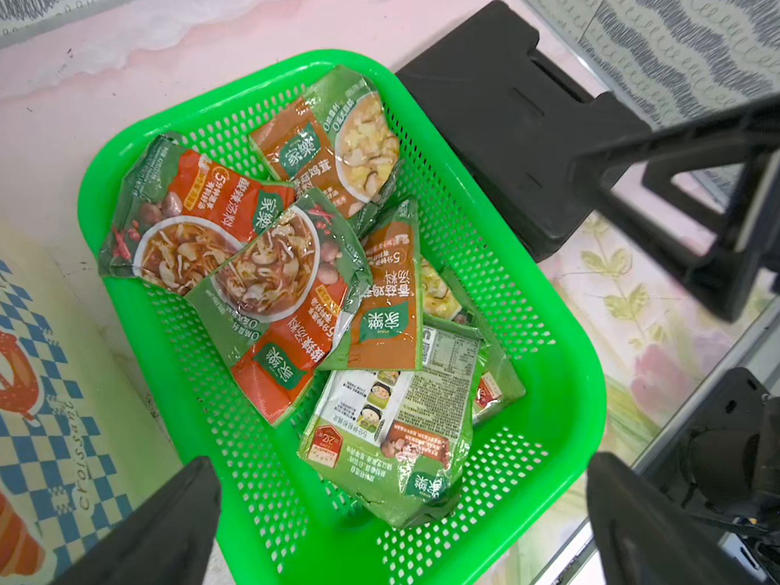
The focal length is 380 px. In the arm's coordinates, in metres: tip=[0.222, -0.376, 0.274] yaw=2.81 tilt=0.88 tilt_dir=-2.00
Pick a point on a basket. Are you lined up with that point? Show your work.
Basket: pixel (309, 551)
Spot straight below the gripper: (373, 447)
Gap right in the picture: about -0.042 m
Gap up in the picture: about -0.061 m
Picture right, in the arm's axes = (cos(yaw), sin(yaw)) = (cos(2.81), sin(2.81)) = (-0.946, 0.326)
Picture up, in the arm's axes = (-sin(yaw), cos(yaw)) = (-0.326, -0.946)
Move = gap right * picture right + gap up * picture up = -0.042 * (-0.946, 0.326) + (-0.061) * (-0.326, -0.946) = (0.060, 0.044) m
New position = tip + move = (0.222, -0.376) + (0.060, 0.044) = (0.282, -0.332) m
Distance to move = sqrt(0.060^2 + 0.044^2) = 0.074 m
Lined up (within 0.02 m)? 0.074 >= 0.02, so no
